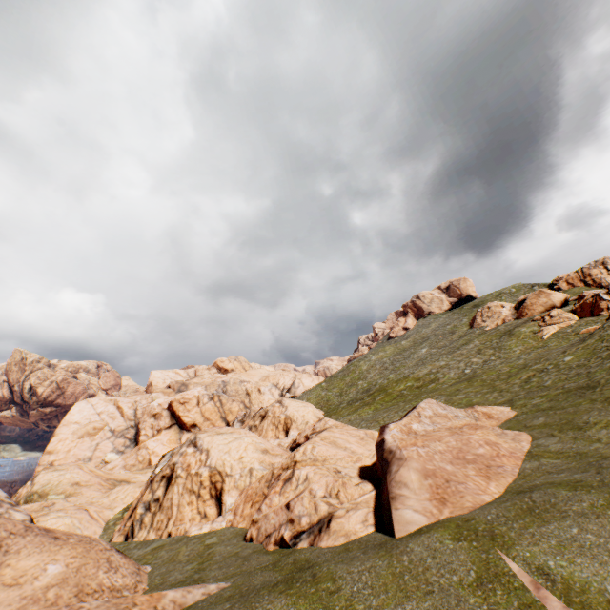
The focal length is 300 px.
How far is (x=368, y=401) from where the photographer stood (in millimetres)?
51625

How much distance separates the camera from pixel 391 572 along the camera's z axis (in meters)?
5.67

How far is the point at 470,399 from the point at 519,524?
25.5 metres

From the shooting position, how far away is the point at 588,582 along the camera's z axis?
14.2 ft

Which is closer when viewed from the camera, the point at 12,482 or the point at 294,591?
the point at 294,591

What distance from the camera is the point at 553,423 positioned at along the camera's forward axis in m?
13.8

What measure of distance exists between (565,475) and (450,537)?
471 centimetres

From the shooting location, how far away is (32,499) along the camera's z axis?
102ft

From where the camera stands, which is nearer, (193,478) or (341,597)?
(341,597)

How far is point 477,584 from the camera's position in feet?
15.9

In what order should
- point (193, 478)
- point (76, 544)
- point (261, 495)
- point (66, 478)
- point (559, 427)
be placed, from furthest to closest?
point (66, 478), point (193, 478), point (261, 495), point (559, 427), point (76, 544)

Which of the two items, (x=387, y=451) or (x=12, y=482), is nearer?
(x=387, y=451)

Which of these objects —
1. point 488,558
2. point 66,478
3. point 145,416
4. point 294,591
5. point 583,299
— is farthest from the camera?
point 145,416

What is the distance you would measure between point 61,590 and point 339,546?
913 cm

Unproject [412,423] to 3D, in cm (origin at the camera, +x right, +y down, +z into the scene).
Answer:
(567, 628, 1614)

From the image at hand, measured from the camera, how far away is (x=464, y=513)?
7.41 m

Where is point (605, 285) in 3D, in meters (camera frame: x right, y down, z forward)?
(67.91, -4.41, 68.88)

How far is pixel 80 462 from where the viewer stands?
38500 millimetres

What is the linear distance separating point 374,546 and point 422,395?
36.1 metres

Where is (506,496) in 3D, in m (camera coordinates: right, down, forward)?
(5.31, 5.04, 8.04)

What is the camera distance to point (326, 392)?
7900 cm

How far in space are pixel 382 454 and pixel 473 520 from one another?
6.84 metres

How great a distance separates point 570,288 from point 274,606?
324 ft
